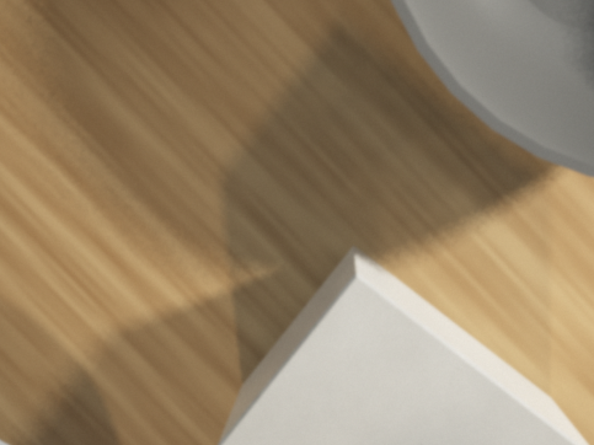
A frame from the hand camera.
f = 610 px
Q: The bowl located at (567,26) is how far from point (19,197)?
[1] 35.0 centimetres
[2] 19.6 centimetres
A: [2]
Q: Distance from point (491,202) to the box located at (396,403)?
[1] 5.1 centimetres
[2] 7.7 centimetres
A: [2]
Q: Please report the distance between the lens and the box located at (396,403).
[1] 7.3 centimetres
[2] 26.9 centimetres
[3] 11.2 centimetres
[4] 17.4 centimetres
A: [4]
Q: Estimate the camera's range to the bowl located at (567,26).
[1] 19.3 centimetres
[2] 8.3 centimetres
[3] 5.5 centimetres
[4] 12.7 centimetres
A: [1]
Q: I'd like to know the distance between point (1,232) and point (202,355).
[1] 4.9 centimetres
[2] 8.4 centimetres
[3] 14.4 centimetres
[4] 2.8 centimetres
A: [2]
